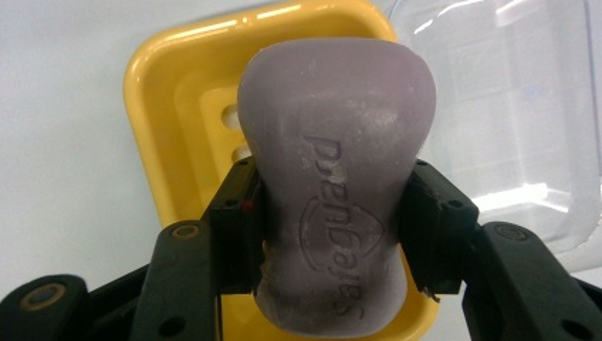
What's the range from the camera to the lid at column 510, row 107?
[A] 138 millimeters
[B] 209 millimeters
A
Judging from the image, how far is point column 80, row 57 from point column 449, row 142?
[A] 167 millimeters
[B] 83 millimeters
A
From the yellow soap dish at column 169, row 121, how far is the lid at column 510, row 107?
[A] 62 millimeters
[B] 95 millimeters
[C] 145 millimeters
C
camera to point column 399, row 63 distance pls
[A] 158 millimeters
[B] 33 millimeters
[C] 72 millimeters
C
